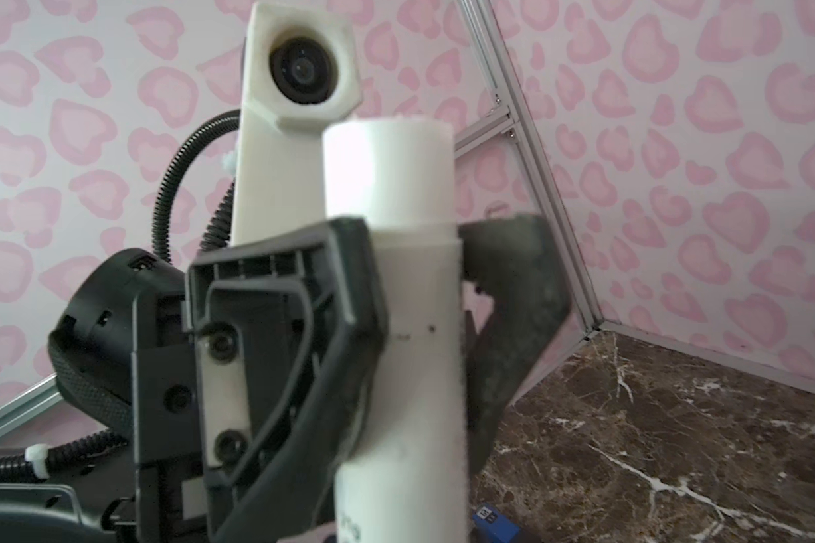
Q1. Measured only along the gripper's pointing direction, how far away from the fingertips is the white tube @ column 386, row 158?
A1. 10mm.

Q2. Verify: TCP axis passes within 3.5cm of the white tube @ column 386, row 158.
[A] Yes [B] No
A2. B

